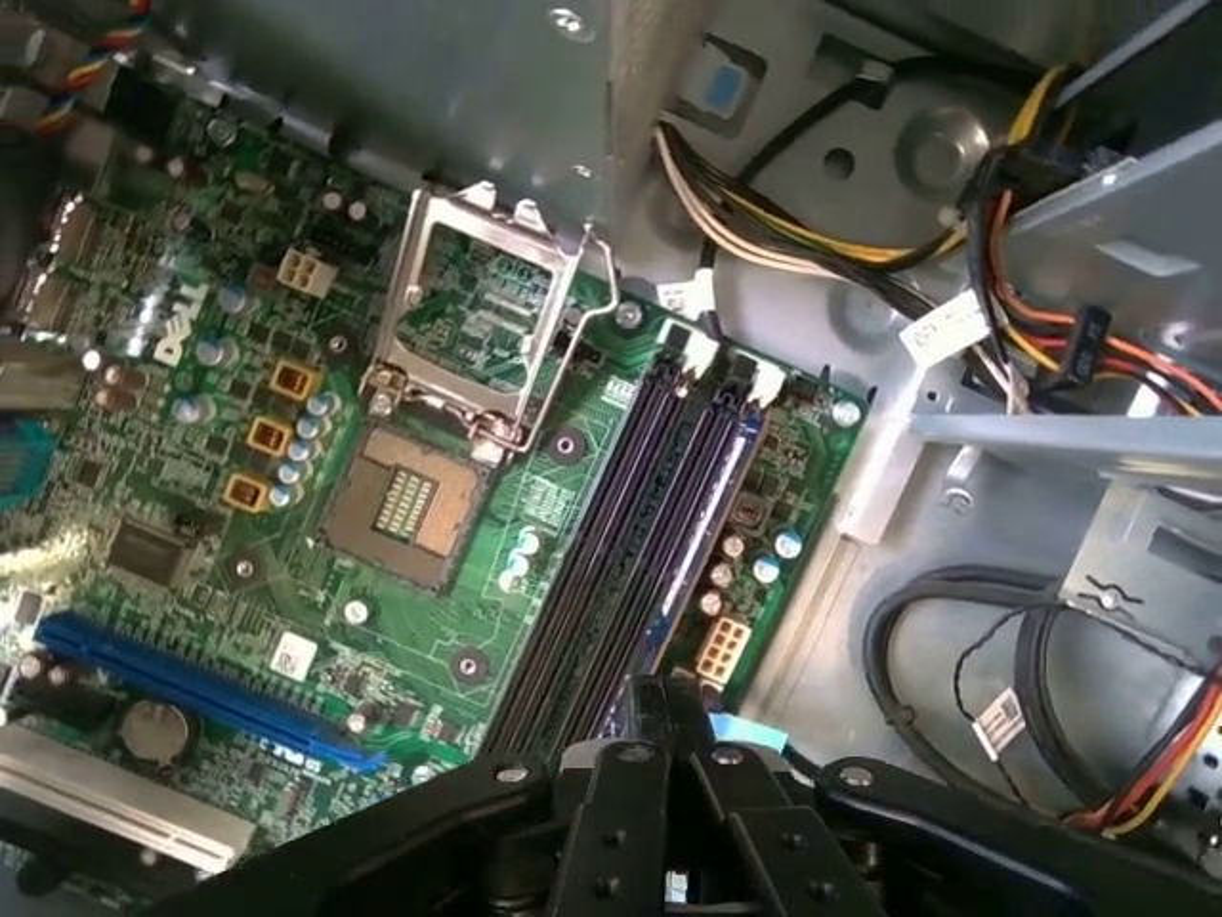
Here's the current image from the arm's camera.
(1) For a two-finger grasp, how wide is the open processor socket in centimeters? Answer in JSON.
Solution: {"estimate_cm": 4.0}
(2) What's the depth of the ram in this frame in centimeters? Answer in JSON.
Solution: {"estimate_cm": 21.7}
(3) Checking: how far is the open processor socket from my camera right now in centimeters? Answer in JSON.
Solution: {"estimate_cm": 22.9}
